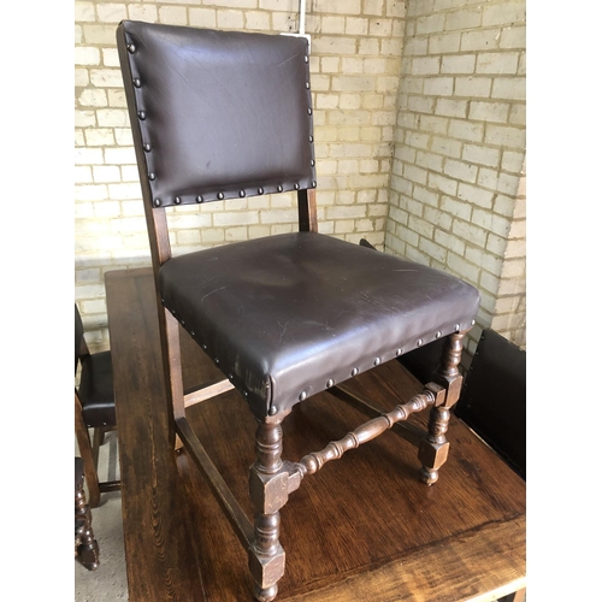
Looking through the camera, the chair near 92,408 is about 2.3 metres away.
